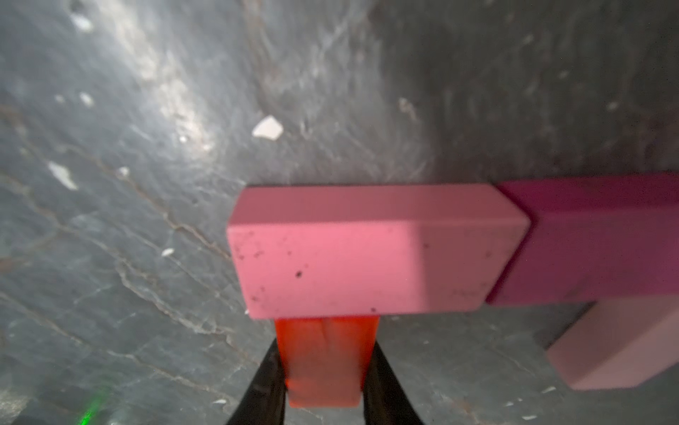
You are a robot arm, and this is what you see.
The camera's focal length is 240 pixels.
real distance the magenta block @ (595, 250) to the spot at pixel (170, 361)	14.2 cm.
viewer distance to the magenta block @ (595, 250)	5.3 cm.
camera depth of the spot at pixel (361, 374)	8.3 cm.
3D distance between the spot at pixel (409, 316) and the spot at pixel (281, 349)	4.8 cm.
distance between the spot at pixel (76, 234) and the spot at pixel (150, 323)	3.8 cm.
